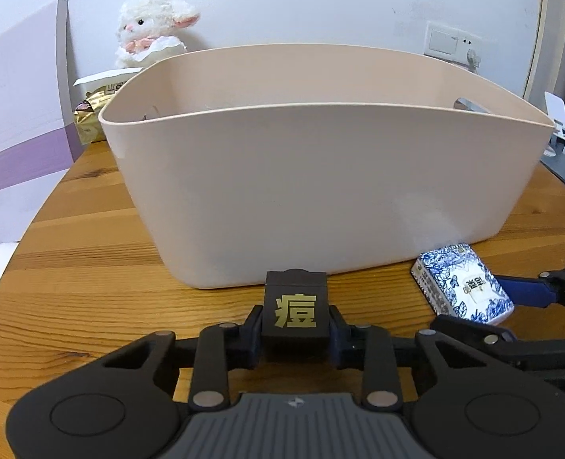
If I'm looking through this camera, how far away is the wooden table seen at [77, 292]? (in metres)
0.179
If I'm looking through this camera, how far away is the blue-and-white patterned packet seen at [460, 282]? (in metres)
0.154
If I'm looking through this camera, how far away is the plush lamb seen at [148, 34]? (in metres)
0.381
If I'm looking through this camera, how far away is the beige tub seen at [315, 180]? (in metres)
0.124
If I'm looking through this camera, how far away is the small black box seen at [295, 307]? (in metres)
0.132
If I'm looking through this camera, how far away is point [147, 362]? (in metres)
0.072
